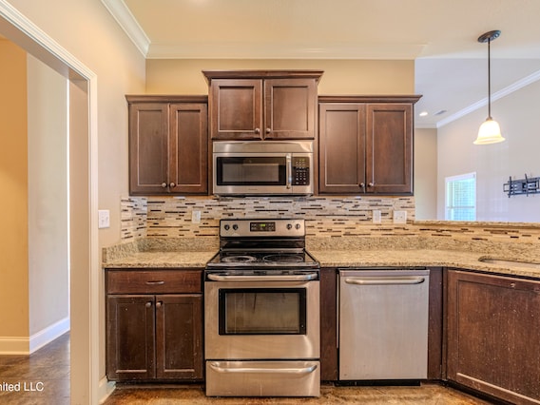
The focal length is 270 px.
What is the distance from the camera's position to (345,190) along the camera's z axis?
2.27 meters

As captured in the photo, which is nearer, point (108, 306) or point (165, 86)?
point (108, 306)

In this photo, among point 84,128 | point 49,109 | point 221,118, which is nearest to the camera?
point 84,128

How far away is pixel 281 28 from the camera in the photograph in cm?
221

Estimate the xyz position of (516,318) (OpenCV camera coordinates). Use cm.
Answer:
(150, 70, 169)

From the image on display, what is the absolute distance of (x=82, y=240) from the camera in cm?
170

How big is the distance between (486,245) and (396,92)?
59.9 inches

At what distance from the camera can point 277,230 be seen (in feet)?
7.82

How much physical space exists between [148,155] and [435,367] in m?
2.67

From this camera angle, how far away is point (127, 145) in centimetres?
221

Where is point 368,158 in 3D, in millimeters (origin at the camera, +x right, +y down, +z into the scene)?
(810, -365, 2262)

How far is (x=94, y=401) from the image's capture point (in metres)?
1.72

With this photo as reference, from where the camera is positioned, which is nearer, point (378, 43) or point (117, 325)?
point (117, 325)

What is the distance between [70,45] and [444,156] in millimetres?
6046

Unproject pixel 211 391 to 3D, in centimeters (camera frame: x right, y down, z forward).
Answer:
(-40, 127, 183)

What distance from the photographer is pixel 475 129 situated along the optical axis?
15.1ft

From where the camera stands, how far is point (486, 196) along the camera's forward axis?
433 centimetres

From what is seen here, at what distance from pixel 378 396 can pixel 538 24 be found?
3.06 m

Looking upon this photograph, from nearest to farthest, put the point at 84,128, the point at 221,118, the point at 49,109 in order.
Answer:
the point at 84,128
the point at 221,118
the point at 49,109

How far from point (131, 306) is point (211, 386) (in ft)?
2.51

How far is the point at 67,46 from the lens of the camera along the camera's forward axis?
1537mm

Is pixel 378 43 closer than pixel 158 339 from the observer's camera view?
No

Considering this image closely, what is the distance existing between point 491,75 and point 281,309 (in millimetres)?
3728
